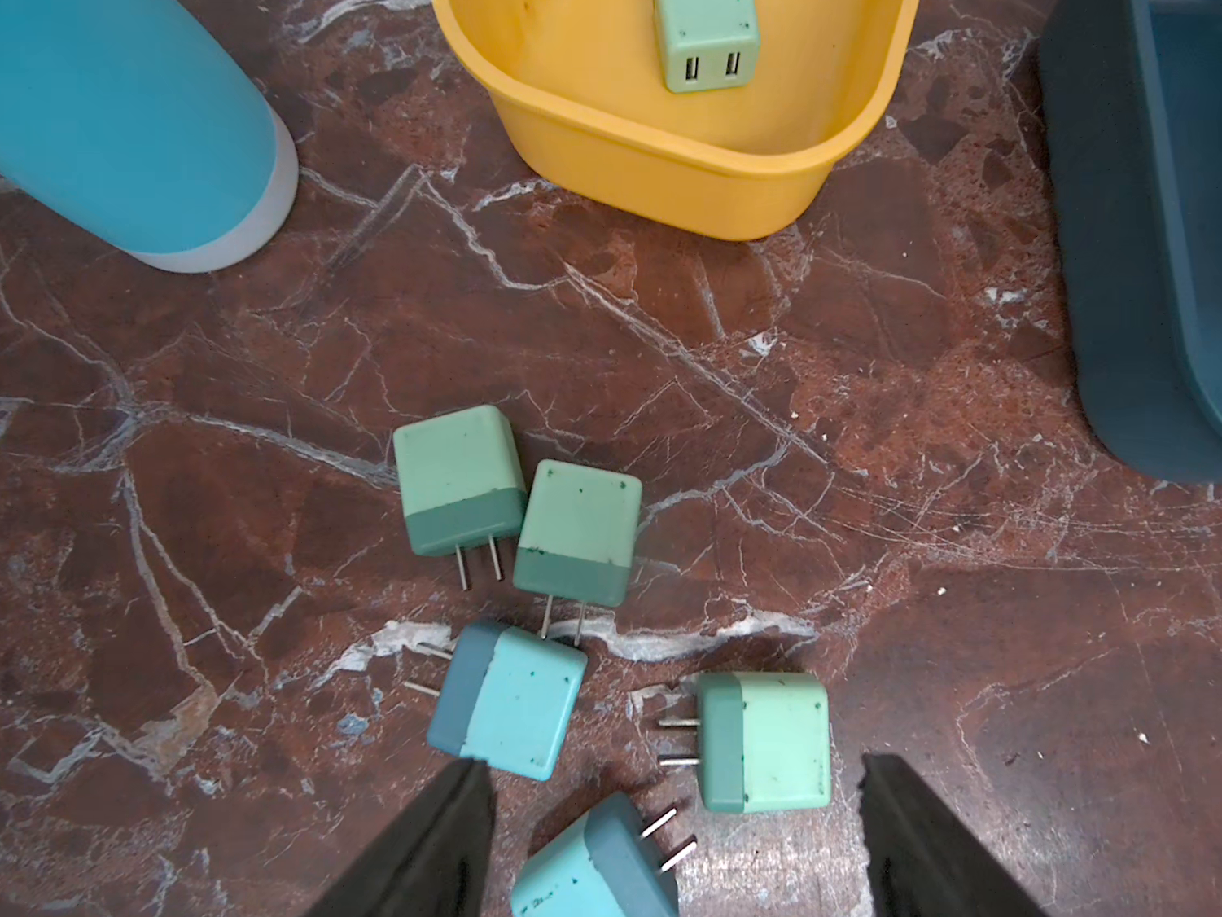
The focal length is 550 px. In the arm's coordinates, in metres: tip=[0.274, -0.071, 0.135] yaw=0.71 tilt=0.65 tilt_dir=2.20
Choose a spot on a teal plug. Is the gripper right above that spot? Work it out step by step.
Teal plug: at (592, 900)
Going straight down, the gripper lands at: (655, 667)
Error right in the picture ≈ -0.021 m
Error up in the picture ≈ -0.066 m
Picture right, in the arm's axes = (cos(yaw), sin(yaw)) = (cos(0.71), sin(0.71)) = (0.758, 0.652)
Picture up, in the arm's axes = (-sin(yaw), cos(yaw)) = (-0.652, 0.758)
Move = error right × picture right + error up × picture up = -0.021 × (0.758, 0.652) + (-0.066) × (-0.652, 0.758) = (0.027, -0.064) m
Target = tip + move = (0.274, -0.071) + (0.027, -0.064) = (0.301, -0.135) m
Length of the move = √(0.027² + (-0.064)²) = 0.069 m
Lined up (within 0.02 m)? 0.069 ≥ 0.02, so no
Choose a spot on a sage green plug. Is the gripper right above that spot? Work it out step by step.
Sage green plug: at (457, 459)
Going straight down, the gripper lands at: (655, 667)
Error right in the picture ≈ -0.073 m
Error up in the picture ≈ 0.073 m
Picture right, in the arm's axes = (cos(yaw), sin(yaw)) = (cos(0.71), sin(0.71)) = (0.758, 0.652)
Picture up, in the arm's axes = (-sin(yaw), cos(yaw)) = (-0.652, 0.758)
Move = error right × picture right + error up × picture up = -0.073 × (0.758, 0.652) + 0.073 × (-0.652, 0.758) = (-0.103, 0.008) m
Target = tip + move = (0.274, -0.071) + (-0.103, 0.008) = (0.171, -0.063) m
Length of the move = √((-0.103)² + 0.008²) = 0.103 m
Lined up (within 0.02 m)? 0.103 ≥ 0.02, so no
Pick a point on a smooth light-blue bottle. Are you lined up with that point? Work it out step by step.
Smooth light-blue bottle: at (87, 89)
Going straight down, the gripper lands at: (655, 667)
Error right in the picture ≈ -0.172 m
Error up in the picture ≈ 0.169 m
Picture right, in the arm's axes = (cos(yaw), sin(yaw)) = (cos(0.71), sin(0.71)) = (0.758, 0.652)
Picture up, in the arm's axes = (-sin(yaw), cos(yaw)) = (-0.652, 0.758)
Move = error right × picture right + error up × picture up = -0.172 × (0.758, 0.652) + 0.169 × (-0.652, 0.758) = (-0.241, 0.016) m
Target = tip + move = (0.274, -0.071) + (-0.241, 0.016) = (0.033, -0.055) m
Length of the move = √((-0.241)² + 0.016²) = 0.242 m
Lined up (within 0.02 m)? 0.242 ≥ 0.02, so no
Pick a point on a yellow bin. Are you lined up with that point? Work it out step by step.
Yellow bin: at (716, 164)
Going straight down, the gripper lands at: (655, 667)
Error right in the picture ≈ 0.019 m
Error up in the picture ≈ 0.157 m
Picture right, in the arm's axes = (cos(yaw), sin(yaw)) = (cos(0.71), sin(0.71)) = (0.758, 0.652)
Picture up, in the arm's axes = (-sin(yaw), cos(yaw)) = (-0.652, 0.758)
Move = error right × picture right + error up × picture up = 0.019 × (0.758, 0.652) + 0.157 × (-0.652, 0.758) = (-0.088, 0.131) m
Target = tip + move = (0.274, -0.071) + (-0.088, 0.131) = (0.186, 0.060) m
Length of the move = √((-0.088)² + 0.131²) = 0.158 m
Lined up (within 0.02 m)? 0.158 ≥ 0.02, so no
